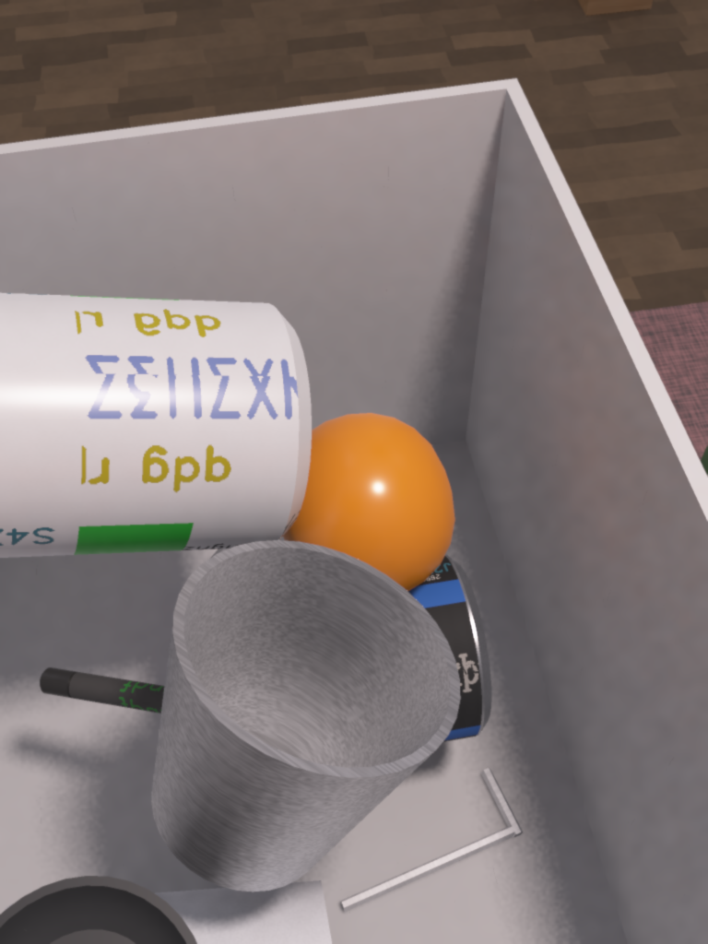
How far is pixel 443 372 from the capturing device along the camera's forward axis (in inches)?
20.79

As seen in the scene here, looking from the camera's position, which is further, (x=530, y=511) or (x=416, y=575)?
(x=530, y=511)

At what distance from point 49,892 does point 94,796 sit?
12.6cm

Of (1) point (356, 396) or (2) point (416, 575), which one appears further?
(1) point (356, 396)

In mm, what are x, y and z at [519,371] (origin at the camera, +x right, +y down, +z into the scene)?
(70, -43, 447)

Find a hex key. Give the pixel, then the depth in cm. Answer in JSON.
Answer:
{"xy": [449, 856], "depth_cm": 44.2}

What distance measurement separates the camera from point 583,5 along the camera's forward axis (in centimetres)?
224.8

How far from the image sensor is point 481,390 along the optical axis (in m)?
0.521

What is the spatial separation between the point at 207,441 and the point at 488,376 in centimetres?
21.2

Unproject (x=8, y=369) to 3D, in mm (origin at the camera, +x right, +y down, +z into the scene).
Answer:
(-100, -30, 308)

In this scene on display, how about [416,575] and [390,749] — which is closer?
[390,749]

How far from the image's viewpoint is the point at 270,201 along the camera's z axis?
0.422 metres

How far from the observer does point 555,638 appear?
1.508 ft

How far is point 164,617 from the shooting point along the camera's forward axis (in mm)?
515

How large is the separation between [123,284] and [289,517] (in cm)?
15.3

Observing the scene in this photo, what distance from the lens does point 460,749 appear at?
47.4 centimetres

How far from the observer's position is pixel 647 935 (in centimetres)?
39.8

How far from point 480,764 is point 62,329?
271 millimetres
